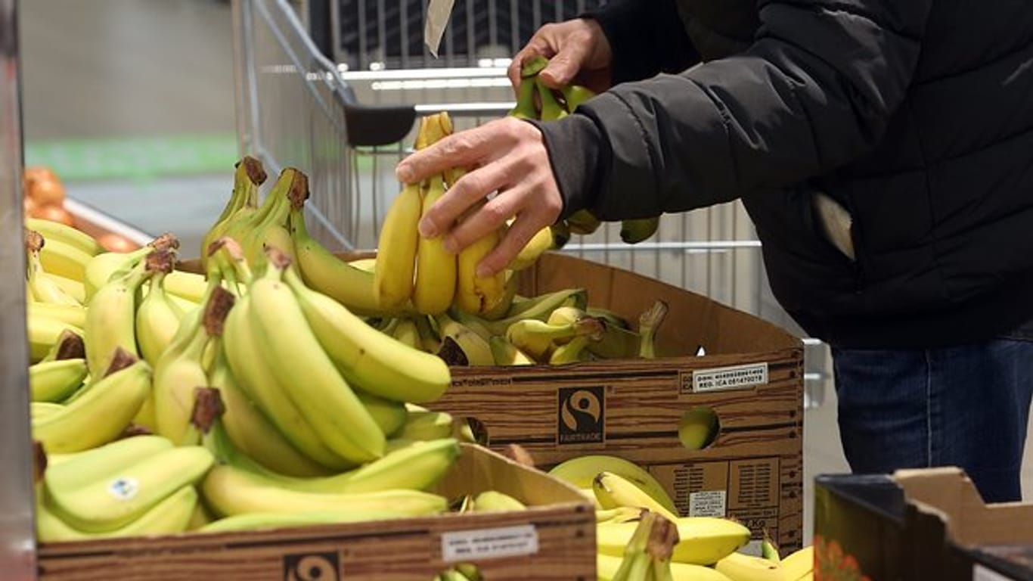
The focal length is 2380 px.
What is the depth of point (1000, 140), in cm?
234.6
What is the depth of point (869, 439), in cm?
250.0
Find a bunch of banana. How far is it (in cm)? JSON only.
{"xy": [119, 489], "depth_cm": 167.2}
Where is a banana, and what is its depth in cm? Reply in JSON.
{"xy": [276, 498], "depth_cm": 171.4}
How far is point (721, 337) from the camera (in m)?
2.433
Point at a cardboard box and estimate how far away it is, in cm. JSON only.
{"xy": [369, 544], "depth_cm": 164.3}
